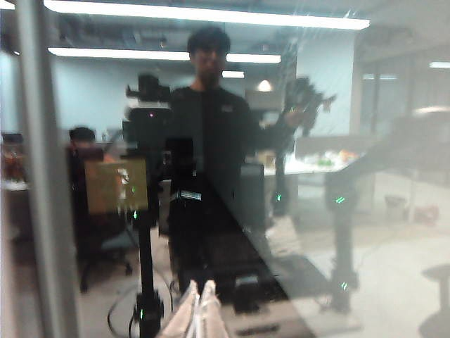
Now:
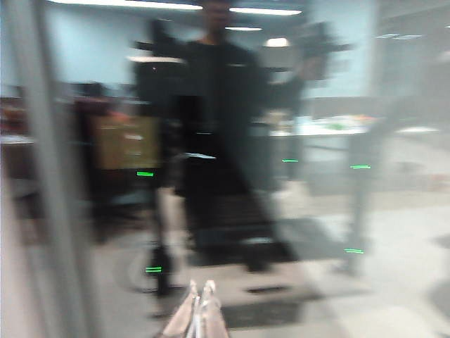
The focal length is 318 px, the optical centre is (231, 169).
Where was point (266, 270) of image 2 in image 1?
[256, 309]
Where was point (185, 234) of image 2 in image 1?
[170, 277]
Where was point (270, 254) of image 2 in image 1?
[260, 294]
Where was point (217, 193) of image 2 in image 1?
[206, 232]
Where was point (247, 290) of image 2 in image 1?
[239, 331]
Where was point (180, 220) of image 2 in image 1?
[167, 260]
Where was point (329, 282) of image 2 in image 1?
[321, 321]
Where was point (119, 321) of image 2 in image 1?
out of view
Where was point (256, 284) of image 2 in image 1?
[247, 324]
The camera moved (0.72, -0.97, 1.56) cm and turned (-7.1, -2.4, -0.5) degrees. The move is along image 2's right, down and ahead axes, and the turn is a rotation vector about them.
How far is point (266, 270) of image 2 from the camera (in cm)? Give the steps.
Match in image 1: (256, 309)
Lens distortion: small
With the camera's turn undone = (256, 309) rotated by (7.1, 2.4, 0.5) degrees = (267, 265)
Parallax in y = 265 - 270 = -5 px, too small to triangulate
Estimated depth ≈ 107.1 cm
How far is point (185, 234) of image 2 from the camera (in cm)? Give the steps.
Match in image 1: (170, 277)
Lens distortion: small
With the camera's turn undone = (170, 277) rotated by (7.1, 2.4, 0.5) degrees = (185, 234)
Parallax in x = 185 - 185 = 0 px, too small to triangulate
Estimated depth ≈ 126.5 cm
